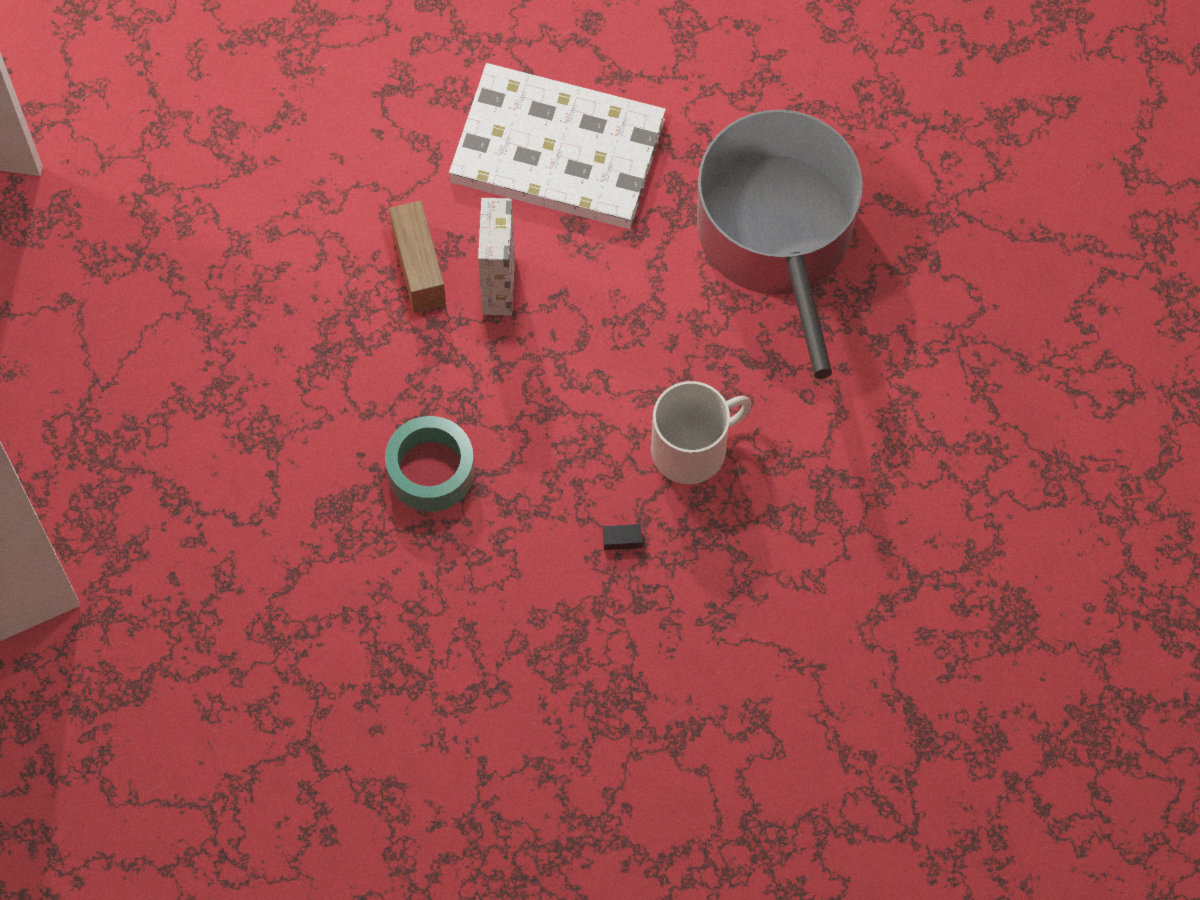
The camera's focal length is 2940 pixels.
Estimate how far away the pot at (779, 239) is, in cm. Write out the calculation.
Actual size ≈ 18.5 cm
Edge pixels: (697, 226), (846, 251)
Size in the image = √((846 − 697)² + (251 − 226)²) = 151 px
Depth = focal length × actual size ÷ size in the image = 2940 × 18.5 ÷ 151 = 360.2 cm
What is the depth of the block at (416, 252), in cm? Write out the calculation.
Actual size ≈ 13.2 cm
Edge pixels: (404, 204), (431, 308)
Size in the image = √((431 − 404)² + (308 − 204)²) = 107 px
Depth = focal length × actual size ÷ size in the image = 2940 × 13.2 ÷ 107 = 362.7 cm
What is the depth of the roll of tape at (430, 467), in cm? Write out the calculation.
Actual size ≈ 11.3 cm
Edge pixels: (422, 417), (438, 510)
Size in the image = √((438 − 422)² + (510 − 417)²) = 94 px
Depth = focal length × actual size ÷ size in the image = 2940 × 11.3 ÷ 94 = 353.4 cm
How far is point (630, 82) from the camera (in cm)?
375.9
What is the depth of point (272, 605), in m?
3.496
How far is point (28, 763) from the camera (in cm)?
342.3
